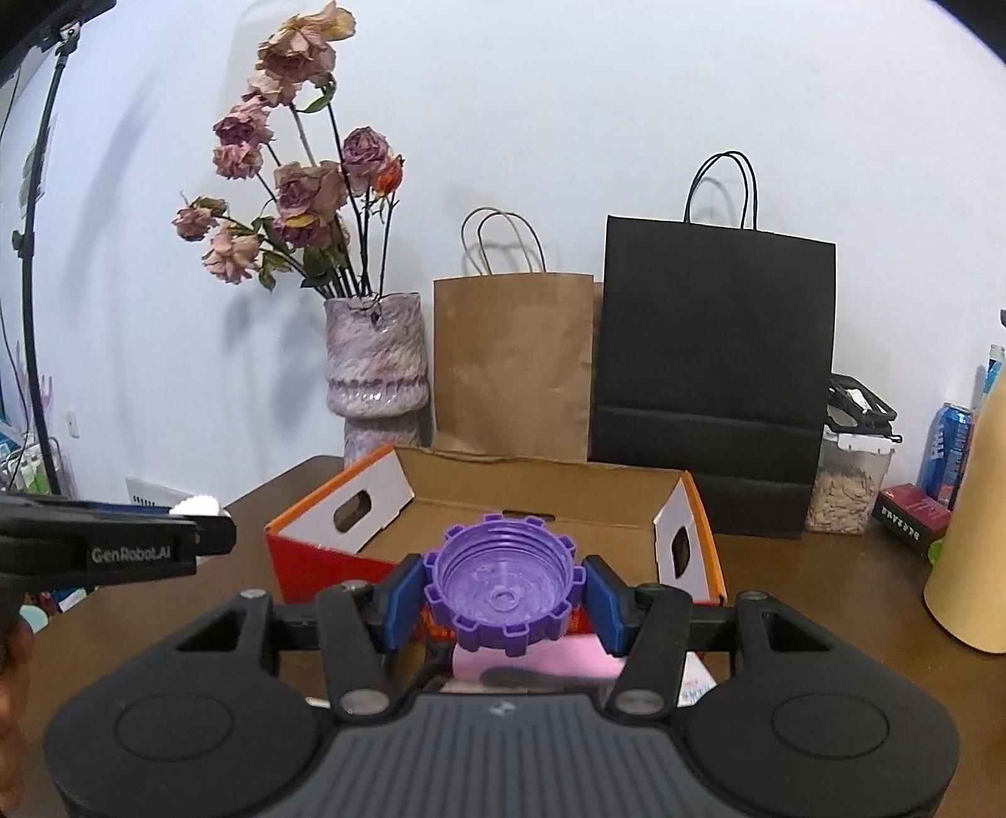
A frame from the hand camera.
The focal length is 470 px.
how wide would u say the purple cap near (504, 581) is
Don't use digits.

Four centimetres

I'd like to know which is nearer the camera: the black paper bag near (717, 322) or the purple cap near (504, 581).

The purple cap

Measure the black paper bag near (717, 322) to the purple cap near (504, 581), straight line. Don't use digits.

Thirty-nine centimetres

